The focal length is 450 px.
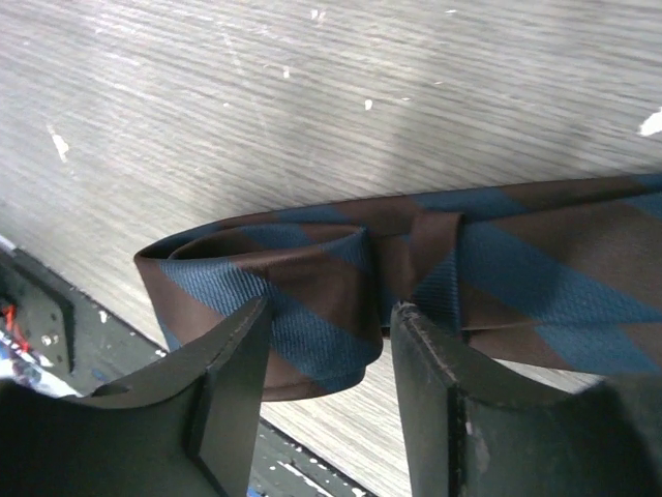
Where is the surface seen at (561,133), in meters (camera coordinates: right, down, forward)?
(0.063, -0.032, 0.122)

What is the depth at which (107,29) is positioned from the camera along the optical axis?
20.3cm

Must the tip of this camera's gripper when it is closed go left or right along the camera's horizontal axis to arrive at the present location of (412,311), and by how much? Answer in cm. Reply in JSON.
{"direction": "right", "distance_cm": 2.4}

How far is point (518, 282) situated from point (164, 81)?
165 millimetres

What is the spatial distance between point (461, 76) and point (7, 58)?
0.849 ft

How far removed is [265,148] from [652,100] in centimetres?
12.6

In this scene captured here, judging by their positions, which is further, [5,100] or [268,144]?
[5,100]

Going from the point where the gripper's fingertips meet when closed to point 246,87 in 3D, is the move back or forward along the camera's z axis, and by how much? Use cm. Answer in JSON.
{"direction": "forward", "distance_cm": 2.3}

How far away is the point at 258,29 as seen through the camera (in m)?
0.16

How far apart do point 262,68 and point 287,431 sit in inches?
6.89

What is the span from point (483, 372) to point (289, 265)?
0.07 metres

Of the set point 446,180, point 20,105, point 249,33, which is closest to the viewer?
point 446,180

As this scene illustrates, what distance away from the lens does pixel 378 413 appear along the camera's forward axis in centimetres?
19.4

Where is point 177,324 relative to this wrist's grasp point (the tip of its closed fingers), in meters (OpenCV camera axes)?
(-0.052, 0.006, 0.005)

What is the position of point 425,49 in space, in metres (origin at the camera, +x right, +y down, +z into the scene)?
(0.028, -0.059, 0.133)

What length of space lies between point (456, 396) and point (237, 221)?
13.4cm

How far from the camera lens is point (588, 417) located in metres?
0.04

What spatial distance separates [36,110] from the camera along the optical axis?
10.05 inches

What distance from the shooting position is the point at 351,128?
155 millimetres

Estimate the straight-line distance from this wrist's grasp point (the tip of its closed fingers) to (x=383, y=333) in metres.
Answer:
0.02

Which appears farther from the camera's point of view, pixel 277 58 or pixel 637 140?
pixel 277 58

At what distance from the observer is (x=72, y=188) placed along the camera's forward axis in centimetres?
26.3

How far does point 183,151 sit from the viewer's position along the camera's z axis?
20.3 centimetres

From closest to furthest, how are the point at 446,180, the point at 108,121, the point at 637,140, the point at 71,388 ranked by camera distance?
1. the point at 637,140
2. the point at 446,180
3. the point at 108,121
4. the point at 71,388

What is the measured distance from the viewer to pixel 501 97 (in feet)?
0.42

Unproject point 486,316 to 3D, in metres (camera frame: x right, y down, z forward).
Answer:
(0.046, 0.020, 0.131)

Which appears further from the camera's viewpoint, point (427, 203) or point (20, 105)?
point (20, 105)
